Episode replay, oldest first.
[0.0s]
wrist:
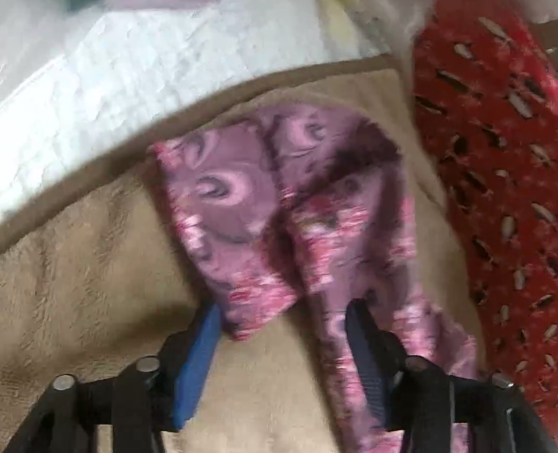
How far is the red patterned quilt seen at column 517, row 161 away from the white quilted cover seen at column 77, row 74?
15.1 inches.
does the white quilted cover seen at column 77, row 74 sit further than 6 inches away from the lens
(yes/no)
No.
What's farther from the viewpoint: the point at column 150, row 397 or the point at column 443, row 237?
The point at column 443, row 237.
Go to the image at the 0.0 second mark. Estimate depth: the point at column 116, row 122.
4.3 inches.
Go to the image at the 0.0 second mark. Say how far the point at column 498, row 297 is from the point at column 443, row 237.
8.7 inches.
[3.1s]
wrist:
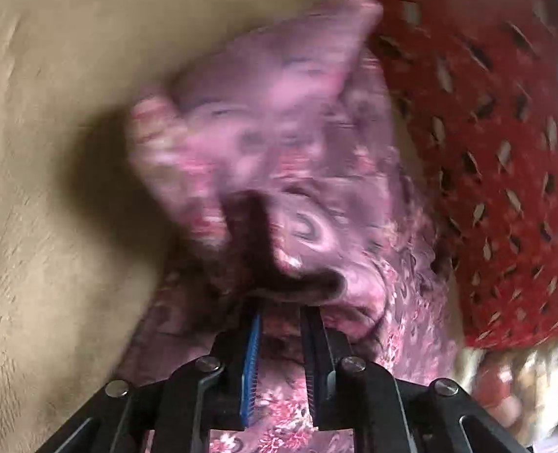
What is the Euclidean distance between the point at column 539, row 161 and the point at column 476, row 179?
3.9 inches.
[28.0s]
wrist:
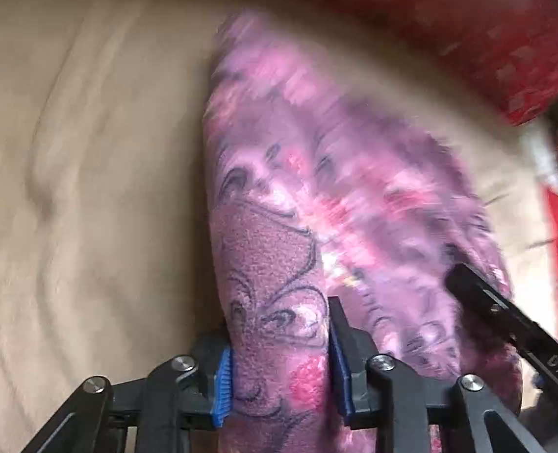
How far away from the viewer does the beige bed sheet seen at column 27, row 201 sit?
4.9 inches.
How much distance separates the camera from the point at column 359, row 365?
3.1 inches.
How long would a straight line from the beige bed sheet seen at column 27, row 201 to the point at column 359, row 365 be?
7.1 inches.
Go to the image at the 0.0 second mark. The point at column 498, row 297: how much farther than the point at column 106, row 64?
9.7 inches.
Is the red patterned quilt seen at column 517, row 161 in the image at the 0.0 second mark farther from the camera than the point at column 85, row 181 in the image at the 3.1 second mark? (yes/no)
Yes.
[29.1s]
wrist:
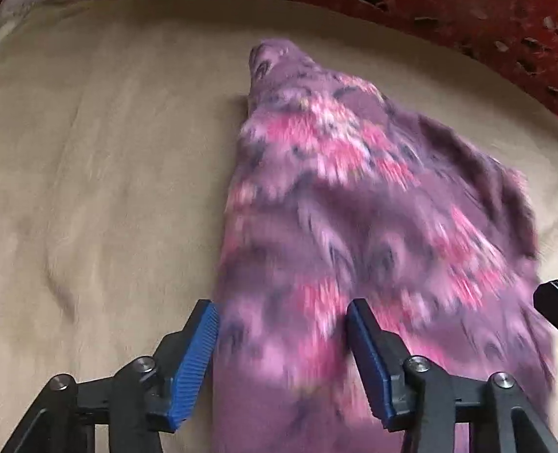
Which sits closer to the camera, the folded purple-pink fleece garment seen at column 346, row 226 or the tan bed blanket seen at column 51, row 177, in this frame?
The folded purple-pink fleece garment.
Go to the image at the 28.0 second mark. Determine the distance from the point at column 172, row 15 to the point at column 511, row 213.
16.8 inches.
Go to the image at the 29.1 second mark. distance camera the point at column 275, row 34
8.9 inches.
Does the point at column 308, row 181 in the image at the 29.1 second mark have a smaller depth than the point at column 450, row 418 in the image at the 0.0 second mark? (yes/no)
No.
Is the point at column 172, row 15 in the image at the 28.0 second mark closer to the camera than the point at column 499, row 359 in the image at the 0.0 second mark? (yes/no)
Yes.
